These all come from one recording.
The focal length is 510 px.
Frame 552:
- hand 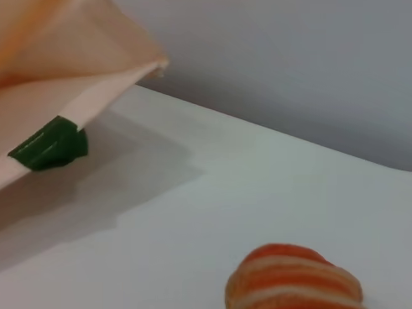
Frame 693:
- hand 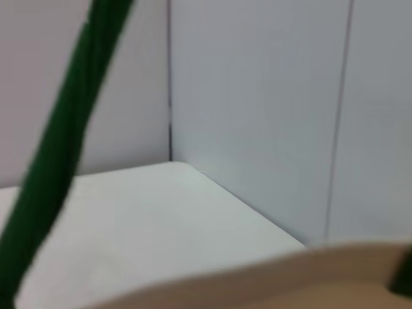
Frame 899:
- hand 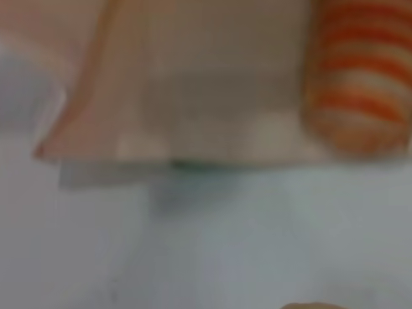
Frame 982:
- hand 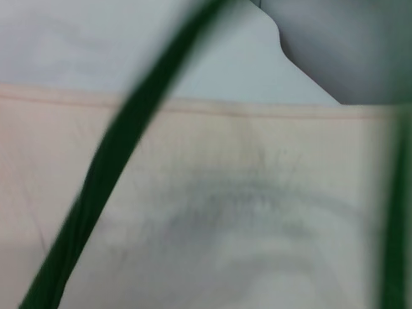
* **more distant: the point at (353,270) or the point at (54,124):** the point at (54,124)
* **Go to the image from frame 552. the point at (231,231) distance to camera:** 0.311 meters
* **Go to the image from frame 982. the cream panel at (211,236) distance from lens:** 0.321 meters
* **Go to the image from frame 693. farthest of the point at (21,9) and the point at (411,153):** the point at (21,9)
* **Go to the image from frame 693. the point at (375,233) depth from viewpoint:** 0.476 meters
